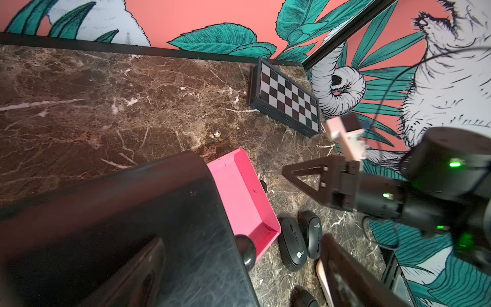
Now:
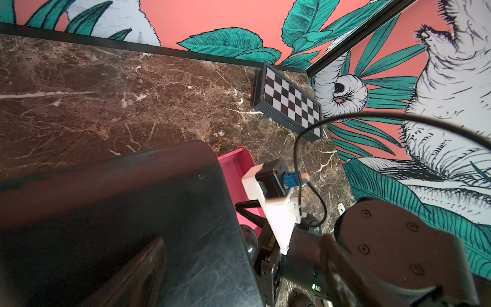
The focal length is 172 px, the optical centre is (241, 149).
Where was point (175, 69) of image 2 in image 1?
[167, 70]
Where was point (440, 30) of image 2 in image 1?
[438, 17]
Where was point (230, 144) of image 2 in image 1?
[226, 145]
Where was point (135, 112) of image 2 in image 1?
[127, 118]
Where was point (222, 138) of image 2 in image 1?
[218, 139]
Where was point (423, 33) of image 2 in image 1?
[421, 21]
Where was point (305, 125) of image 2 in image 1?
[303, 120]
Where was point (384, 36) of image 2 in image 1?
[381, 25]
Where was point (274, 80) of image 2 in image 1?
[269, 76]
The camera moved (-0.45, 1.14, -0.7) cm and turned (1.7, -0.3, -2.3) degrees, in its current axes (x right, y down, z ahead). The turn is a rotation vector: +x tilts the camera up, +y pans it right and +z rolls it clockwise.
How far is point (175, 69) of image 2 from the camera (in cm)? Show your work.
In image 1: (167, 70)
Lens distortion: small, but non-square pixels can throw off triangulation
Depth by eye: about 35.3 cm
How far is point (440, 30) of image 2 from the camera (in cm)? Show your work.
In image 1: (438, 17)
Lens distortion: small, but non-square pixels can throw off triangulation
Depth by eye: about 45.2 cm
